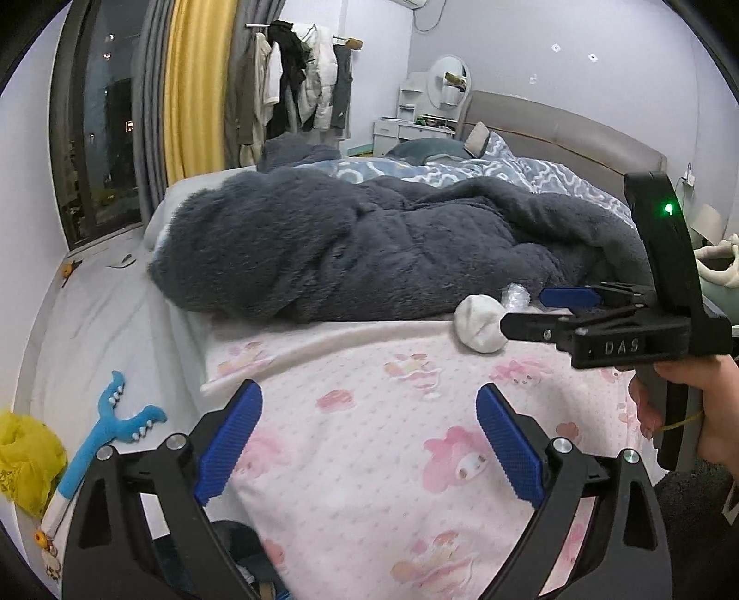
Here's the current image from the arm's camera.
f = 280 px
Q1. which one closer to camera, the crumpled white tissue ball at <478, 323> or the pink cartoon-printed bed sheet at <370, 443>?
(A) the pink cartoon-printed bed sheet (B) the crumpled white tissue ball
A1. A

Q2. Please tell me the depth of the dark grey fluffy blanket at <370, 249> as seen from the camera.
(A) 43.5 centimeters (B) 30.8 centimeters (C) 61.5 centimeters
A2. B

Q3. which one is more distant the spot at <232, 339> or the spot at <578, 161>
(A) the spot at <232, 339> (B) the spot at <578, 161>
A3. B

Q4. Distance of the crumpled white tissue ball at <478, 323> relative to the pink cartoon-printed bed sheet at <370, 443>?
(A) 11.9 centimeters (B) 6.0 centimeters (C) 8.5 centimeters (D) 16.7 centimeters
A4. D

Q5. Range to the spot at <354, 471>?
(A) 32.4 centimeters (B) 17.5 centimeters (C) 60.0 centimeters
A5. B

Q6. Estimate the camera's range to the spot at <600, 385>.
(A) 5.9 centimeters (B) 12.2 centimeters (C) 25.0 centimeters
A6. C

Q7. What's the z-distance of the spot at <346, 127> from the camera?
(A) 176.8 centimeters (B) 94.0 centimeters
A7. A

